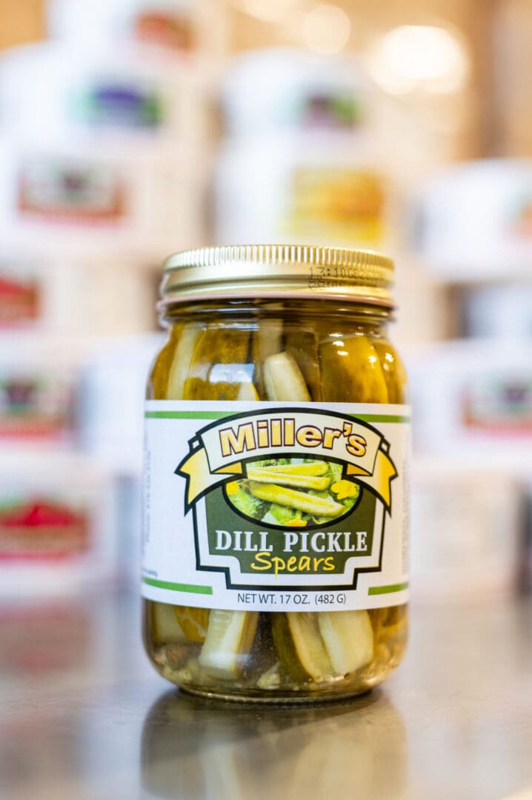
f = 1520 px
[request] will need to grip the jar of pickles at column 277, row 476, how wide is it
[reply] 3.1 inches.
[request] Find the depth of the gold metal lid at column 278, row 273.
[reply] 18.1 inches.
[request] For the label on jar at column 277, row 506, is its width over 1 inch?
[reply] Yes.
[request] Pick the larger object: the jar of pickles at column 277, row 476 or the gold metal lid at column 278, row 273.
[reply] The jar of pickles.
